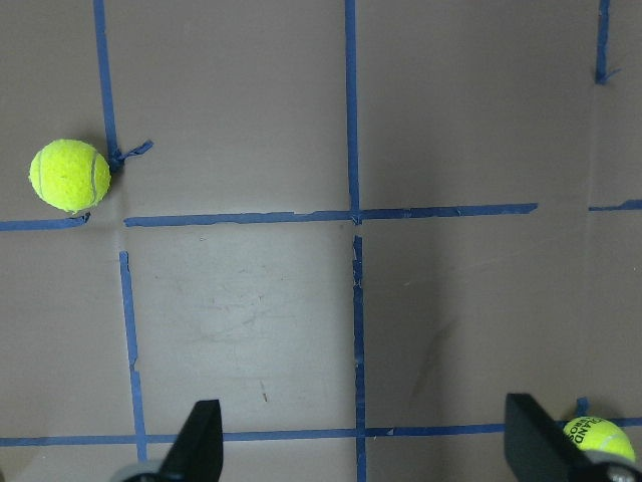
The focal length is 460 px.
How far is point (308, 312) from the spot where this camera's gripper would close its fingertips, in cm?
32.8

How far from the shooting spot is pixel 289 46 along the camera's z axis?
44.7 centimetres

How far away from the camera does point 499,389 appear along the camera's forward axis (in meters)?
0.500

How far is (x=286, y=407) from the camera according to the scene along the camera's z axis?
1.647ft

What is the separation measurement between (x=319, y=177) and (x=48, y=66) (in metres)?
0.283

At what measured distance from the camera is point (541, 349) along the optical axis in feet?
1.620

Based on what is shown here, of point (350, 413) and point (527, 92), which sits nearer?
point (527, 92)

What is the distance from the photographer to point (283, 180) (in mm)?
466

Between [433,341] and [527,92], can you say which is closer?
[527,92]

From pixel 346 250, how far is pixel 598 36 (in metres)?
0.320

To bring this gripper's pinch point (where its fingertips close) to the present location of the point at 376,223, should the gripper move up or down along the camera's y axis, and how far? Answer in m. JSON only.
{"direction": "up", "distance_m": 0.076}

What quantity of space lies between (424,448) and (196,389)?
25.8 cm

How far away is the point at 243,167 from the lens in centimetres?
46.4

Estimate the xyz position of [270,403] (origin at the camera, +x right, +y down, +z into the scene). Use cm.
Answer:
(-6.0, 17.6, 50.1)

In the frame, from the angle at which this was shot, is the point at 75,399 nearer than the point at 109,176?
No

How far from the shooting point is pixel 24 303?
0.484 metres

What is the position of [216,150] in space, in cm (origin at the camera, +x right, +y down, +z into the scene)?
(-10.9, -8.9, 46.1)

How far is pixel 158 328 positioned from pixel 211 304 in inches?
2.43

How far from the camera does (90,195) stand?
1.384ft

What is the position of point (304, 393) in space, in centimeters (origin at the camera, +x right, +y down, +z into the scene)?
(-2.3, 16.5, 50.0)

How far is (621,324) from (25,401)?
644 mm

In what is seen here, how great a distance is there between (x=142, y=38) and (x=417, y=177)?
11.76 inches

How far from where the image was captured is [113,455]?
1.672 feet

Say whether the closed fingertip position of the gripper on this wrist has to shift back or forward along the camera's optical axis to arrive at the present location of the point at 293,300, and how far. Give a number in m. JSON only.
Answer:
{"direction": "forward", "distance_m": 0.324}

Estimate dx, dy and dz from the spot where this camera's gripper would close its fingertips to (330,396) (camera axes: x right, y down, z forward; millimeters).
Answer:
(-6, 110, 340)
